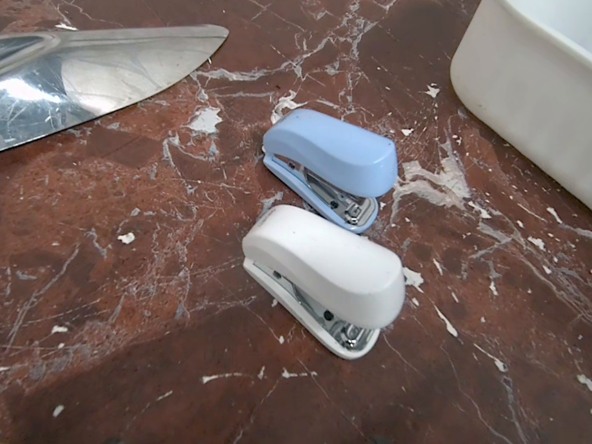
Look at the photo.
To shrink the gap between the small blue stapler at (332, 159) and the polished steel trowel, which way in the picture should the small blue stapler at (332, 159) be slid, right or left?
Left

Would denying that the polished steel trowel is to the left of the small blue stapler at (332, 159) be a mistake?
Yes

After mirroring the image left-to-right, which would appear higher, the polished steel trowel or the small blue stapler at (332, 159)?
The polished steel trowel

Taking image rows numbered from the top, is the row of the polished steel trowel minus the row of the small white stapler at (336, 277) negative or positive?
Negative

